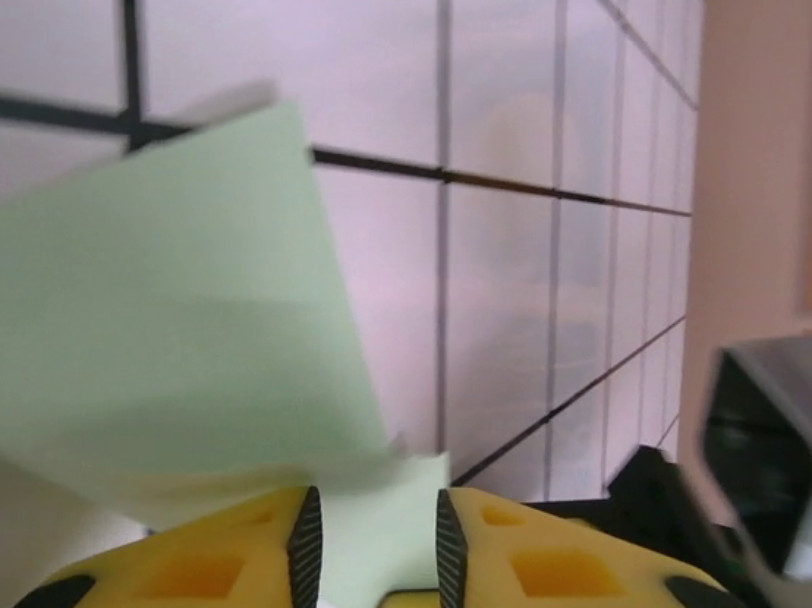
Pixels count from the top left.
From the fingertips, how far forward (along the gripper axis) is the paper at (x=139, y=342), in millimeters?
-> 14mm.
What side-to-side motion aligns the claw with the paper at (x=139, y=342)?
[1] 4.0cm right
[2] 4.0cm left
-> 2
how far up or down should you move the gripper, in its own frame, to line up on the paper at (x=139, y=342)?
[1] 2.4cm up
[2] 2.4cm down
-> 1
